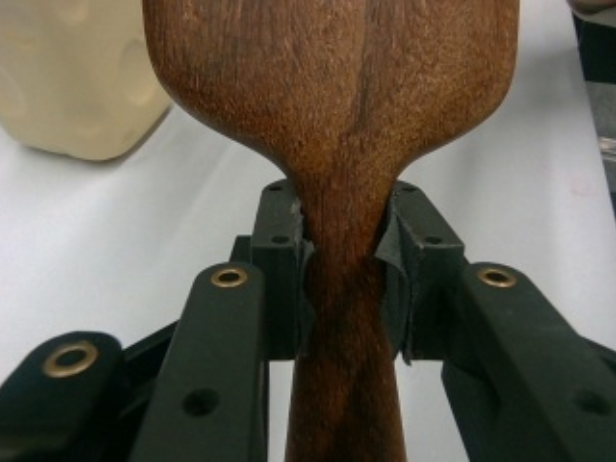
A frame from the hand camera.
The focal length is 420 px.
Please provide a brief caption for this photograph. Robot gripper holding a wooden utensil
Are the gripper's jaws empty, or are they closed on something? Closed on something
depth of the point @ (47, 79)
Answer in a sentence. The range from the camera to the point @ (47, 79) is 7.8 in.
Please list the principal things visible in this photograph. Black gripper, brown wooden utensil, cream dimpled object, white surface
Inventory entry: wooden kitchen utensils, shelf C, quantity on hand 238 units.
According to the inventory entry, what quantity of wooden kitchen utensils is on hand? 238 units
